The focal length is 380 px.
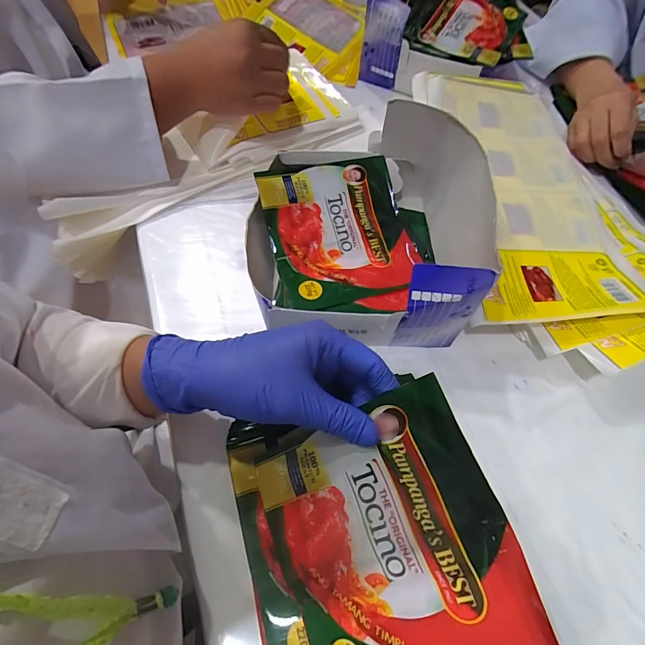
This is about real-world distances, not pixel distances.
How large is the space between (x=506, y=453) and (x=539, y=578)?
87 millimetres

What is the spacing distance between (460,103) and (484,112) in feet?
0.107

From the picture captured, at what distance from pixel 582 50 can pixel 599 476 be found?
0.582 metres

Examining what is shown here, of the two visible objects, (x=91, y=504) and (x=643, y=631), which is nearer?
(x=91, y=504)

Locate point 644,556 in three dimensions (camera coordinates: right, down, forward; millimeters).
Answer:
(240, 175, 283)

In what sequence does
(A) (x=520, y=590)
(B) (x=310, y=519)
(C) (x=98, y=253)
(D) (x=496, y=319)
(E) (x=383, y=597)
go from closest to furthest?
(A) (x=520, y=590) → (E) (x=383, y=597) → (B) (x=310, y=519) → (D) (x=496, y=319) → (C) (x=98, y=253)

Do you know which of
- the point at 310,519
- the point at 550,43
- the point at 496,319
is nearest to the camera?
the point at 310,519

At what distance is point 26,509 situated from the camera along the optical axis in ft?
0.521

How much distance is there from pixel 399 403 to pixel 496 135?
405 mm

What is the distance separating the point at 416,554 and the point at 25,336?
0.295 m

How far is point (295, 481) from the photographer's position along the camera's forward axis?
248 millimetres

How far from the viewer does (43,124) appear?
0.369m

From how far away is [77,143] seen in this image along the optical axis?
1.247 feet

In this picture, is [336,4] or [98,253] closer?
[98,253]

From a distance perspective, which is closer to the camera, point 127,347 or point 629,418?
point 127,347

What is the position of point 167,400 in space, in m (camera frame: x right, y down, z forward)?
(-0.098, 0.049, 0.239)

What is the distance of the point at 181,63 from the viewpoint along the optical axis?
38.4 cm

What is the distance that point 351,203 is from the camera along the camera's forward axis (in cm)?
40.0

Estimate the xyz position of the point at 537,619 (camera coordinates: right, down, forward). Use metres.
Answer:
(0.100, 0.138, 0.177)

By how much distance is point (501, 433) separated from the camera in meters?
0.323

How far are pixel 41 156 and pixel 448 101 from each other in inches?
18.60

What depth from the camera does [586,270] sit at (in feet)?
1.195

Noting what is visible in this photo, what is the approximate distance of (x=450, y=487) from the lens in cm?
20.7
